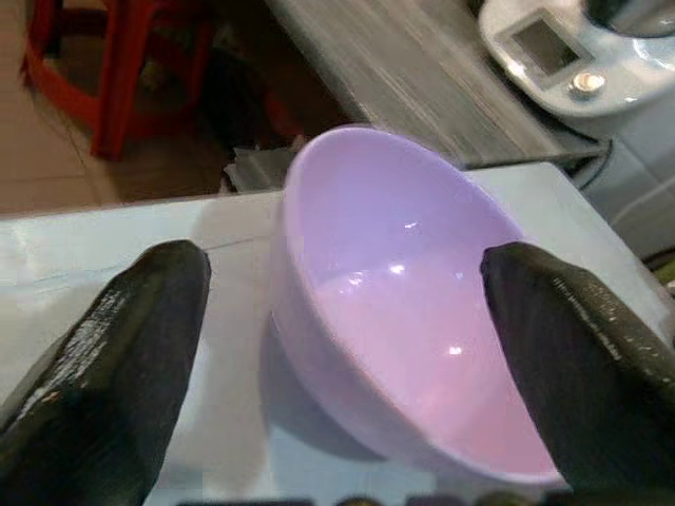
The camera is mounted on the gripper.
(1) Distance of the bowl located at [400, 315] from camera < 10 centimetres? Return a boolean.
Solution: False
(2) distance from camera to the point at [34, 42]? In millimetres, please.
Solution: 1052 millimetres
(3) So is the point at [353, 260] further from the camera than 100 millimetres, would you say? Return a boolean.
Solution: True
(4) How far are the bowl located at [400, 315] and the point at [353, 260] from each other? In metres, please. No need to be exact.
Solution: 0.04 metres
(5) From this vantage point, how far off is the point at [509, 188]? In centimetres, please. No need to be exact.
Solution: 38 centimetres
